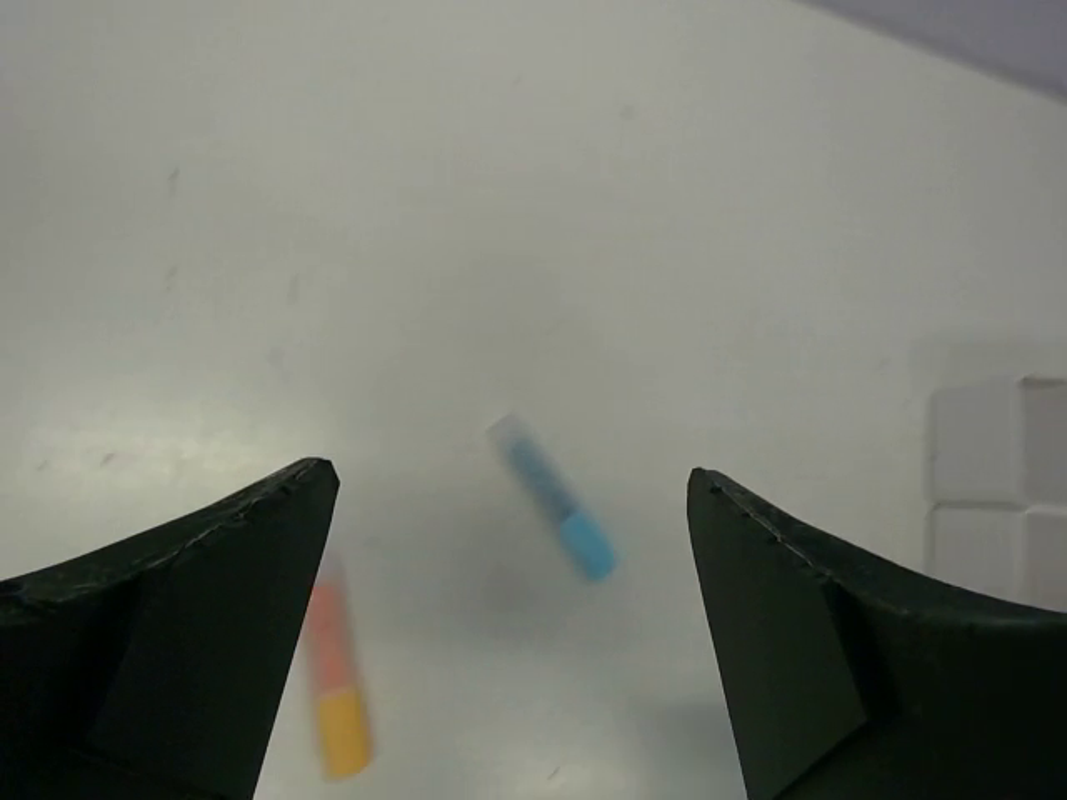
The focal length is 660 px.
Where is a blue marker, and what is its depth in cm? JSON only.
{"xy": [584, 537], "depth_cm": 40.1}
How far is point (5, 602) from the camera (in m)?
0.068
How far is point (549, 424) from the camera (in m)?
0.418
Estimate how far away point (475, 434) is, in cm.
40.2
